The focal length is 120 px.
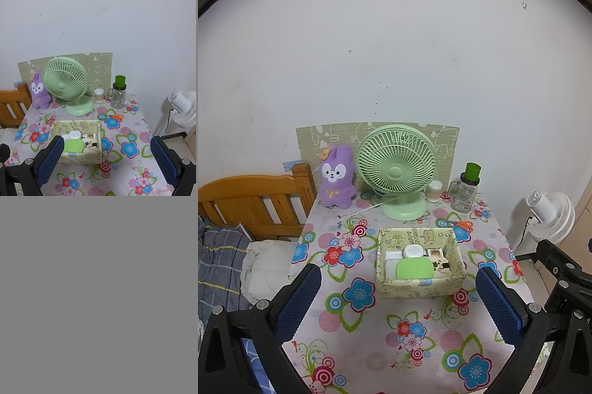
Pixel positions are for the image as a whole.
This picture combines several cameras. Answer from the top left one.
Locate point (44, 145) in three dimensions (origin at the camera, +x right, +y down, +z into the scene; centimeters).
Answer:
(-25.6, 21.8, 47.5)

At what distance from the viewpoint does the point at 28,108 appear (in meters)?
0.759

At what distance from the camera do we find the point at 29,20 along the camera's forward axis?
460 mm

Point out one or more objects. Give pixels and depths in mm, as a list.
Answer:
- white floor fan (187, 106): 620 mm
- box (81, 158): 364 mm

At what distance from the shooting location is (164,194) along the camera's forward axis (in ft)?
0.883

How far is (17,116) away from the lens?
822 mm

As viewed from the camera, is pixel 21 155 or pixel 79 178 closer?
pixel 79 178

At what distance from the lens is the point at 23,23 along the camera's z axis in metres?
0.460

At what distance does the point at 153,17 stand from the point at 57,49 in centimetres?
56.3

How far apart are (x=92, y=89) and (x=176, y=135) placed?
1.291m

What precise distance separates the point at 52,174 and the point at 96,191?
0.186 metres

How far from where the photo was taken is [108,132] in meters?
0.535

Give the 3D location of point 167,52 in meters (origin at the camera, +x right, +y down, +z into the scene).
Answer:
(0.433, -0.300, 0.609)

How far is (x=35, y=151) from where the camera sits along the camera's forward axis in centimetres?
44.5

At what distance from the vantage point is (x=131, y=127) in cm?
55.6

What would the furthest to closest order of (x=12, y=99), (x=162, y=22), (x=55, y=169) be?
(x=12, y=99)
(x=162, y=22)
(x=55, y=169)

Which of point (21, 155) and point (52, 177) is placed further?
point (21, 155)

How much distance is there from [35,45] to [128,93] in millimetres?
674
